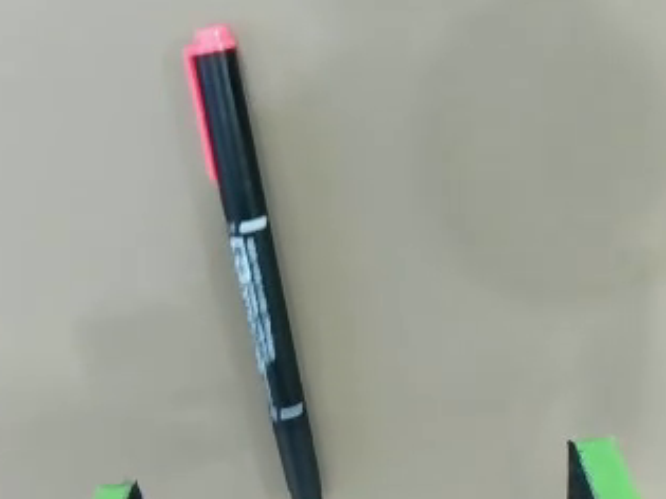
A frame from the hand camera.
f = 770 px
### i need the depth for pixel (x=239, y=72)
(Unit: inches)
7

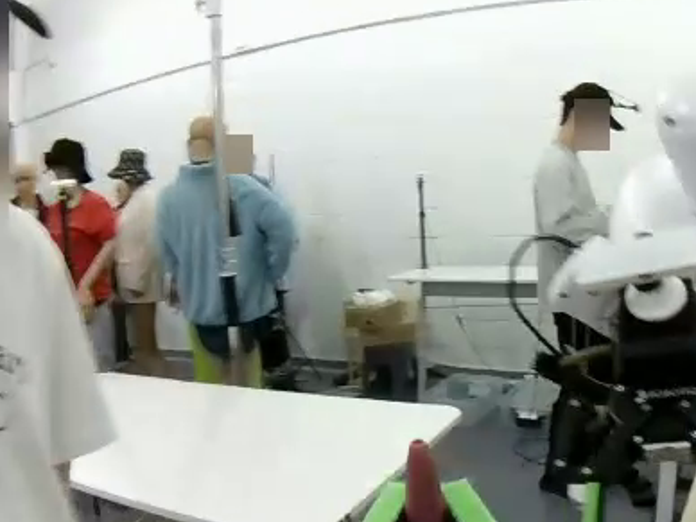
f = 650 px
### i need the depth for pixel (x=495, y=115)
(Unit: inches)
161

